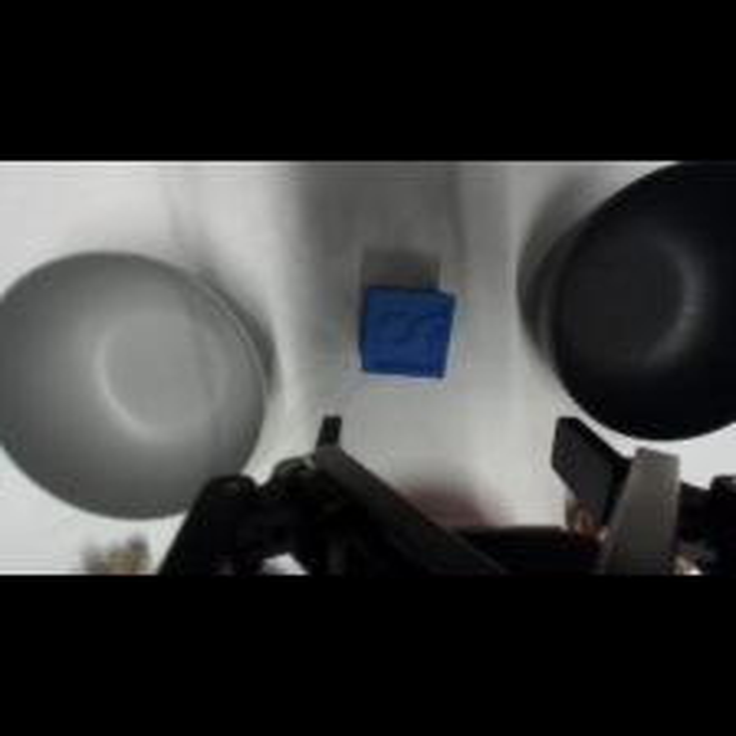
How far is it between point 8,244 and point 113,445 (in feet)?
0.52

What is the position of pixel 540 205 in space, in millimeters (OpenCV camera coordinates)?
(124, -122, 289)

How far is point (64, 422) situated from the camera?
11.12 inches

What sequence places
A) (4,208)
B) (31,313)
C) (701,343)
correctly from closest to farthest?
(31,313)
(4,208)
(701,343)

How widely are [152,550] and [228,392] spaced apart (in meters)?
0.16

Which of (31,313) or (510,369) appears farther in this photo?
(510,369)

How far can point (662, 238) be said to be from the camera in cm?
29.5

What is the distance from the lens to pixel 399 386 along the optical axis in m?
0.32

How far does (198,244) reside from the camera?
0.937ft

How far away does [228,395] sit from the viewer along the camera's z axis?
1.011 feet

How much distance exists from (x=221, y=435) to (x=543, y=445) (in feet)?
0.86

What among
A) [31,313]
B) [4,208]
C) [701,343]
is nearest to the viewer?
[31,313]

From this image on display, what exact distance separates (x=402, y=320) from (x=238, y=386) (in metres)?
0.14

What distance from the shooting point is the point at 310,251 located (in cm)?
29.0

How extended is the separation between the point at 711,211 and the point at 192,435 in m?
0.41

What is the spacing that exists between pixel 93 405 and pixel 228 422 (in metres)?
0.10

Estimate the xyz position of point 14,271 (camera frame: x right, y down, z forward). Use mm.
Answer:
(-254, -73, 284)

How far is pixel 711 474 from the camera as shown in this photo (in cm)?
34.5

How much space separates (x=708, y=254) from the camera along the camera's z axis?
0.29 metres

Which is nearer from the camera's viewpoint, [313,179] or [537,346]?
[313,179]

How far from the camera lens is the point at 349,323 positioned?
0.995 feet

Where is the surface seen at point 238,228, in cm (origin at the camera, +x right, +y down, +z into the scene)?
(-9.4, -10.4, 28.4)
